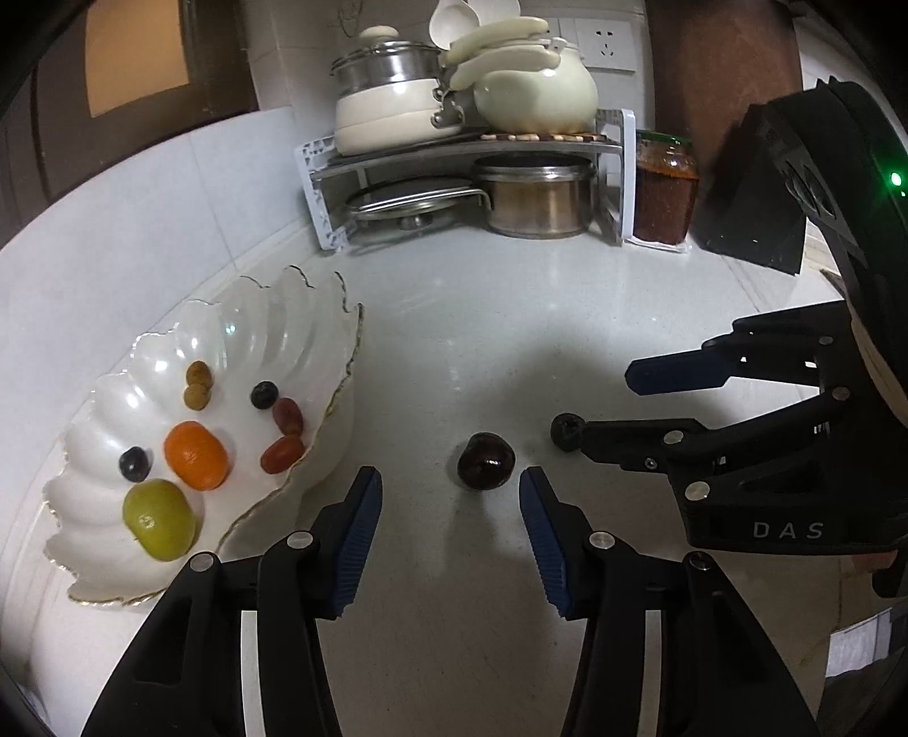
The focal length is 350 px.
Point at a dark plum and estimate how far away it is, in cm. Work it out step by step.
Pixel: (487, 459)
Edge pixels: (473, 489), (500, 437)
Size in pixels = sqrt((500 - 473)**2 + (489 - 437)**2) = 59 px
Physical size ~ 2.9 cm
Distance from the camera = focal length * physical size / size in pixels = 350 * 2.9 / 59 = 17.2 cm
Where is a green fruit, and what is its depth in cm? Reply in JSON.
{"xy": [162, 510], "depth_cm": 13.0}
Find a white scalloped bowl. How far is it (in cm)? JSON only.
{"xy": [291, 334], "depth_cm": 24.9}
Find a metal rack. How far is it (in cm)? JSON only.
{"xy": [319, 162], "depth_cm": 37.0}
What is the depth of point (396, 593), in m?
0.14
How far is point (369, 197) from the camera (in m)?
0.51
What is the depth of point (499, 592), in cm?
13.3
